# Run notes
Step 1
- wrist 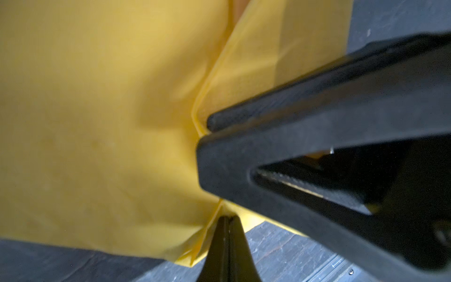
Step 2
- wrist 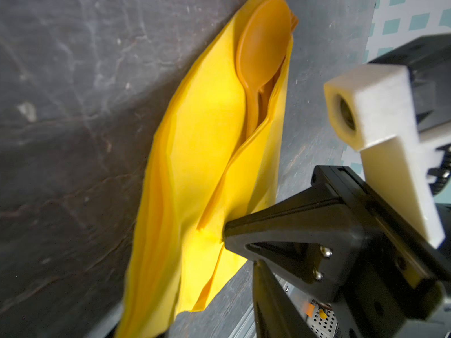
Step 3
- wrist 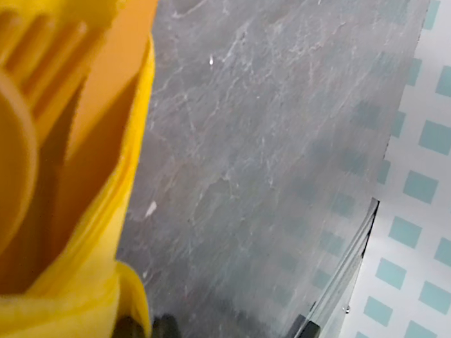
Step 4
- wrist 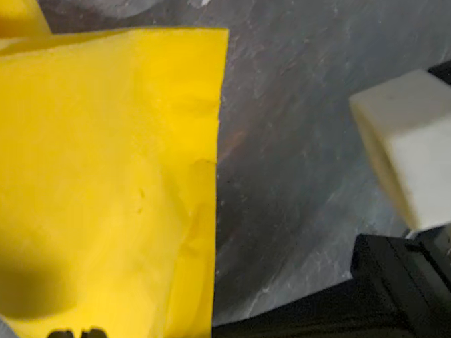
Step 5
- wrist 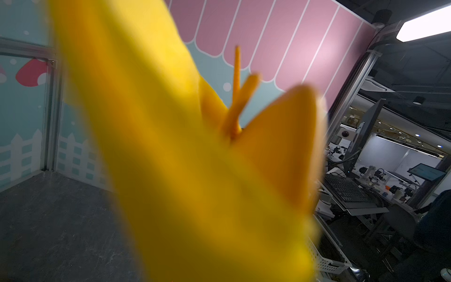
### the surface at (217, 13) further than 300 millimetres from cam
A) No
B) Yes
B

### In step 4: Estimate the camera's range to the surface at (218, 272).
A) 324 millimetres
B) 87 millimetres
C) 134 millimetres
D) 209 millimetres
D

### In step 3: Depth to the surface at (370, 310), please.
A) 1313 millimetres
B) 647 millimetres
B

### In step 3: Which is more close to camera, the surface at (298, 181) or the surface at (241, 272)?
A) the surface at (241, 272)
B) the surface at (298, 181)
A

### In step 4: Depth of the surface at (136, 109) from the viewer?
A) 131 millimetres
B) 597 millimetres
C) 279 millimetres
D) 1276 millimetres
A

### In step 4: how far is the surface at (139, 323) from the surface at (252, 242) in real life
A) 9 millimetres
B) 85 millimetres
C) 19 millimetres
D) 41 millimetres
B

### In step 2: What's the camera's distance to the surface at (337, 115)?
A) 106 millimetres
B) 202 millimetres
A

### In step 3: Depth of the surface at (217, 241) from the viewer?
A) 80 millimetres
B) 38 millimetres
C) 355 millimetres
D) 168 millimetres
D

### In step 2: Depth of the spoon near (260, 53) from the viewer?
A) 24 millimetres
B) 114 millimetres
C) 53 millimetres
B

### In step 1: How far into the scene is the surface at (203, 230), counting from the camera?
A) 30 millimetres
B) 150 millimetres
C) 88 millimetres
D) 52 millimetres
C

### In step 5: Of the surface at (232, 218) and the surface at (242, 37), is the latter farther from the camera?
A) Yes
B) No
A

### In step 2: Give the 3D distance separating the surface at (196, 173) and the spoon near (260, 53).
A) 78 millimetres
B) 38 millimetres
A

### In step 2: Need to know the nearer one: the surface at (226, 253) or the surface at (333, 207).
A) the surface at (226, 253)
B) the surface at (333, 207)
B

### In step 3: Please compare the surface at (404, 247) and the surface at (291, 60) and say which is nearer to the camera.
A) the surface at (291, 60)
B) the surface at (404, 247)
A

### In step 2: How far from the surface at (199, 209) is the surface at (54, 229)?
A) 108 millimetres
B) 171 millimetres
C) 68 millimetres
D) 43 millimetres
C

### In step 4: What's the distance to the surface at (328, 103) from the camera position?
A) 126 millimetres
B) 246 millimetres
B

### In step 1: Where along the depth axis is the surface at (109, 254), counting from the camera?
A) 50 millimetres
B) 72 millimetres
B

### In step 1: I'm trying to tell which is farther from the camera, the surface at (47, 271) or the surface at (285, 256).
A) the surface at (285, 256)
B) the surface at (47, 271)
A

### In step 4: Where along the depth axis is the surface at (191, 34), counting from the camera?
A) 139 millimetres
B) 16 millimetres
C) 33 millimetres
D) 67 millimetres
A

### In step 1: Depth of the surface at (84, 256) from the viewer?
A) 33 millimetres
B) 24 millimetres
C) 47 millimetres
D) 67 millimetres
D

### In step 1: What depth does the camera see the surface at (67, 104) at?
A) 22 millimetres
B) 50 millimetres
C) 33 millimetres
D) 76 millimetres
B

